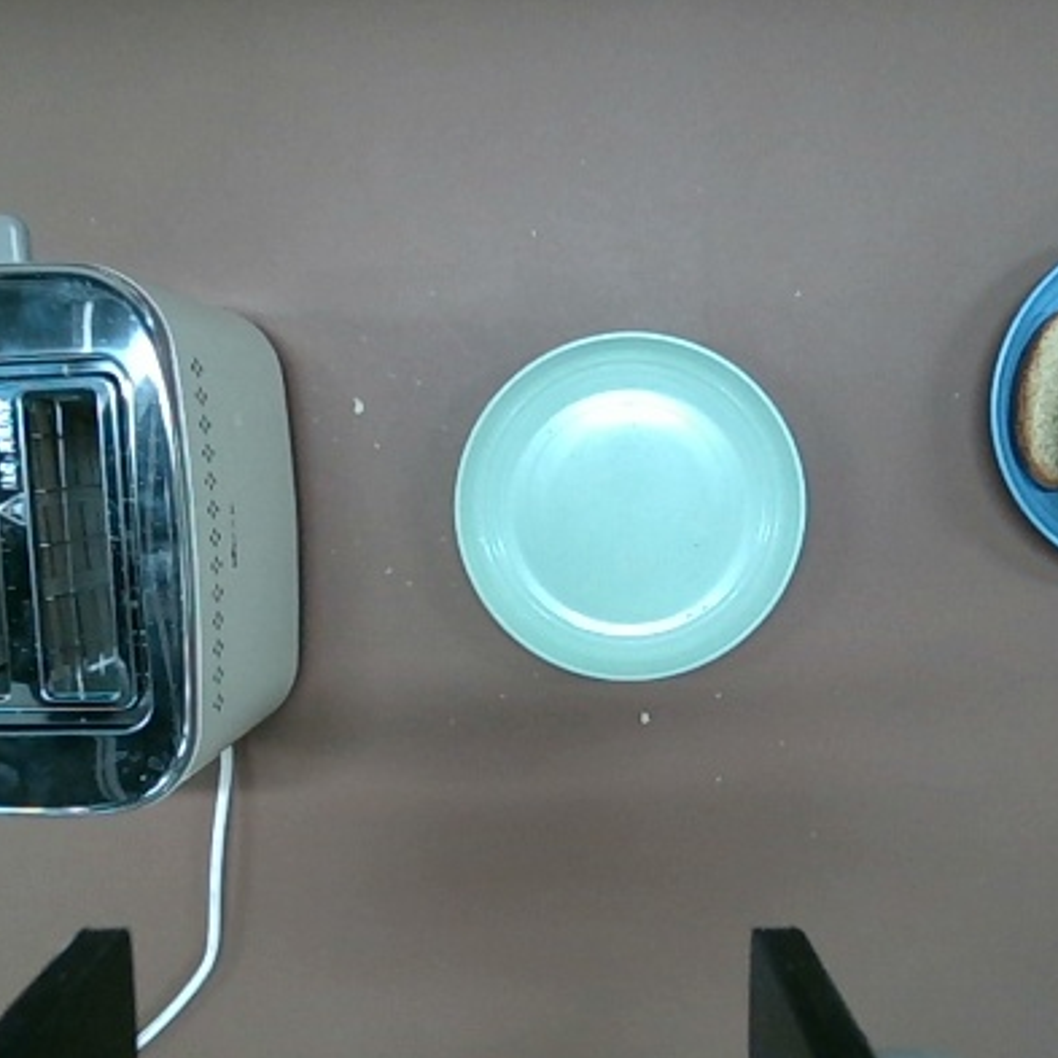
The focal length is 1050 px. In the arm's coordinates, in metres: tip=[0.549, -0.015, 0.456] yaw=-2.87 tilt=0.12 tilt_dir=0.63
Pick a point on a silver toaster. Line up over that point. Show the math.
Silver toaster: at (74, 537)
Spot straight below the gripper: (580, 561)
Error right in the picture ≈ -0.229 m
Error up in the picture ≈ 0.033 m
Picture right, in the arm's axes = (cos(yaw), sin(yaw)) = (cos(-2.87), sin(-2.87)) = (-0.963, -0.268)
Picture up, in the arm's axes = (-sin(yaw), cos(yaw)) = (0.268, -0.963)
Move = error right × picture right + error up × picture up = -0.229 × (-0.963, -0.268) + 0.033 × (0.268, -0.963) = (0.229, 0.030) m
Goal = tip + move = (0.549, -0.015) + (0.229, 0.030) = (0.778, 0.015) m
Distance to move = √(0.229² + 0.030²) = 0.231 m
Lined up already (within 0.02 m)? 0.231 ≥ 0.02, so no
